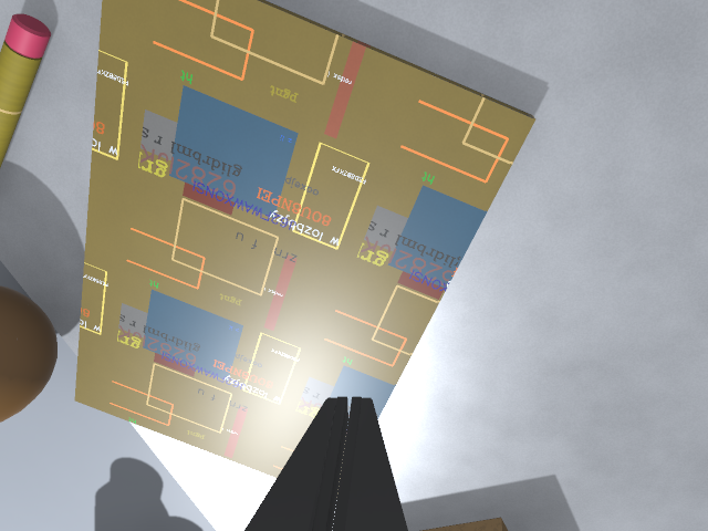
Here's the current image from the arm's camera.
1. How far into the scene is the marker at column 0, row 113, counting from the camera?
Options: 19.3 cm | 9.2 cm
19.3 cm
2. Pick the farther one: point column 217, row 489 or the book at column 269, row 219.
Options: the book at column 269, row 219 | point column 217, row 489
point column 217, row 489
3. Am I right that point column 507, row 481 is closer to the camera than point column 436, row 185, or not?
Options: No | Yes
No
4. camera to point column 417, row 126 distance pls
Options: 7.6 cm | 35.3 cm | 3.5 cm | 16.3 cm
16.3 cm
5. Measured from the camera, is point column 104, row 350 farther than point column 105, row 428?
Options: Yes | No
No
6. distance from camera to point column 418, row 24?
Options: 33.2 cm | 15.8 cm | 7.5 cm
15.8 cm
